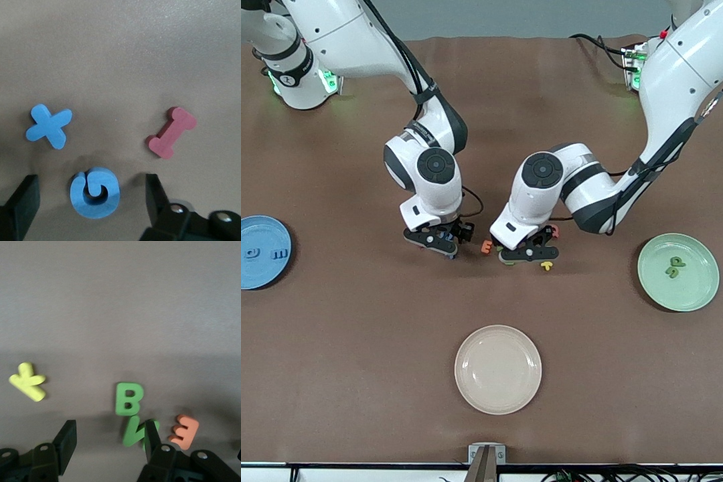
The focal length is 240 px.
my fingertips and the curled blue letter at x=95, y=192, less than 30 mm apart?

Yes

